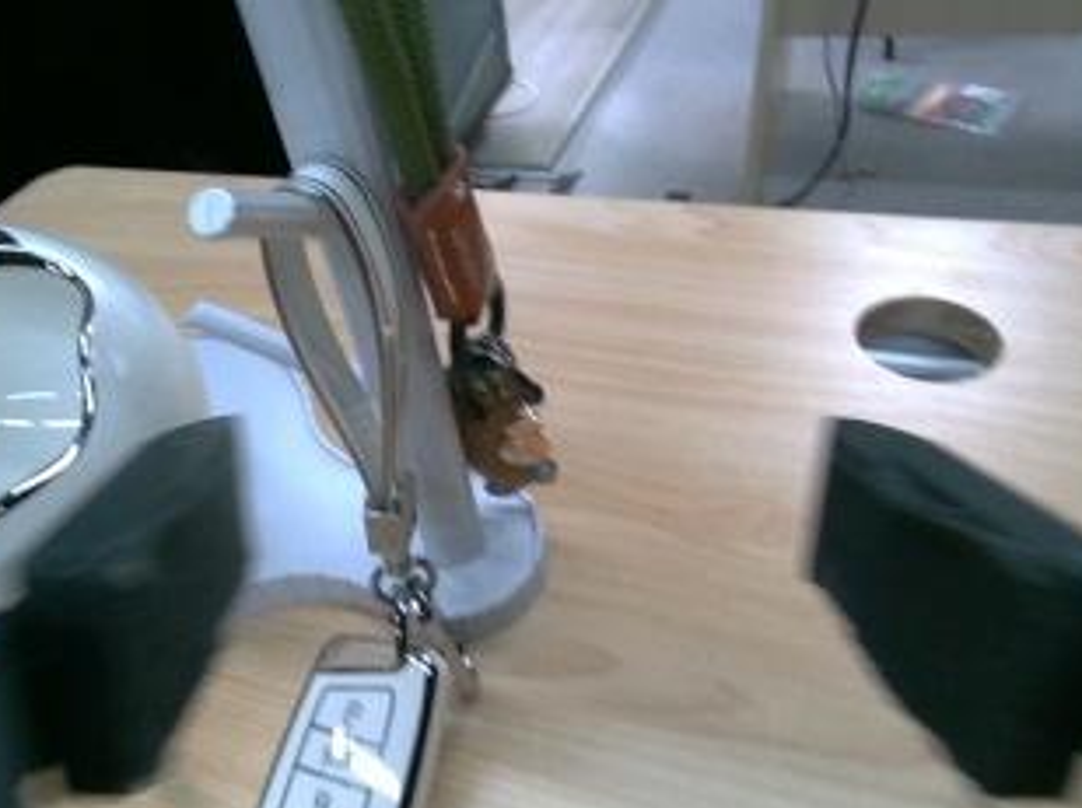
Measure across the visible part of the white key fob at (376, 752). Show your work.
True size ≈ 3.7 cm
Edges: (291, 731), (434, 767)
Size in the image = sqrt((434 - 291)^2 + (767 - 731)^2) = 147 px
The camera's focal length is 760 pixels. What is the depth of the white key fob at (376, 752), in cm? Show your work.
Depth = focal length * true size / size in the image = 760 * 3.7 / 147 = 19.1 cm
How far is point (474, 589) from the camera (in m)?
0.230
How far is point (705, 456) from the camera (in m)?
0.267
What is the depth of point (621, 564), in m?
0.243
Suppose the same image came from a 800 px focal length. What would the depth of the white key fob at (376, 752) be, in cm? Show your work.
Depth = focal length * true size / size in the image = 800 * 3.7 / 147 = 20.1 cm
